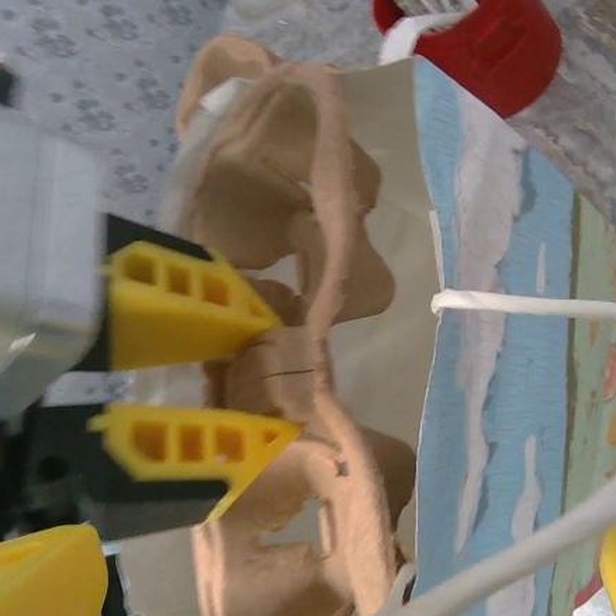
Moving sideways at a steady speed, the bag at column 511, row 401 would exit the picture slowest by heading which way, left or right?
[A] right [B] left
B
Mirror this picture across its vertical midline: is the red holder at column 502, row 49 now right or left of centre?
[A] right [B] left
B
